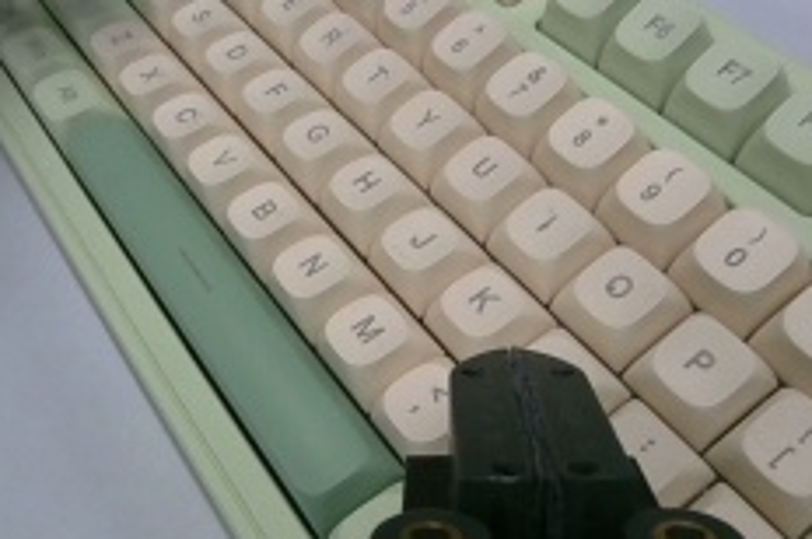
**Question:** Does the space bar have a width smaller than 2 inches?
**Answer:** yep

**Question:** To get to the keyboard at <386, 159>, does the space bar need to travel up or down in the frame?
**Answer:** up

